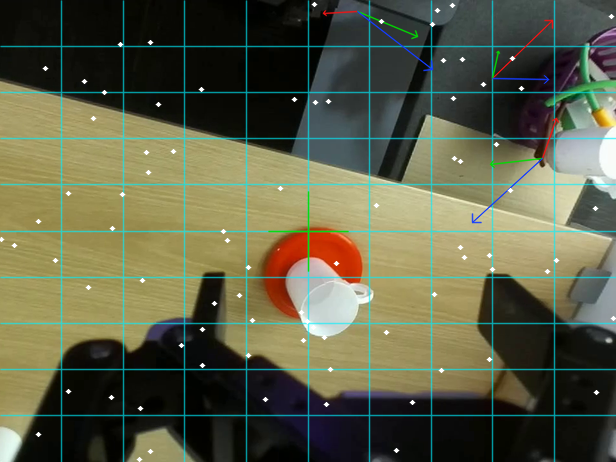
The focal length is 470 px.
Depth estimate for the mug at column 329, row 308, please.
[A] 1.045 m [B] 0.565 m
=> [B]
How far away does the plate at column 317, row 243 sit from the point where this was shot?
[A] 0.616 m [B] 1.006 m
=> [A]
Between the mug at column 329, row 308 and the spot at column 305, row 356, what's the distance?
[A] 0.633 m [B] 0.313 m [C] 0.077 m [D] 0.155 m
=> [D]
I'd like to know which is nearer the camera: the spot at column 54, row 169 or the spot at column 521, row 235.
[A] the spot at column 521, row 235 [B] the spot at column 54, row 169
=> [B]
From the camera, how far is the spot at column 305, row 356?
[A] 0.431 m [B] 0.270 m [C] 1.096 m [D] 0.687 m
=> [D]
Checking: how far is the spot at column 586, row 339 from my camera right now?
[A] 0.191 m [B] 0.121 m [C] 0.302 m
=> [B]
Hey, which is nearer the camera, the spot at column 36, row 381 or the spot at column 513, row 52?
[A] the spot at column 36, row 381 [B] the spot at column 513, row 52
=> [A]
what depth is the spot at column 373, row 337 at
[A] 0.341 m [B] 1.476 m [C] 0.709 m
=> [C]
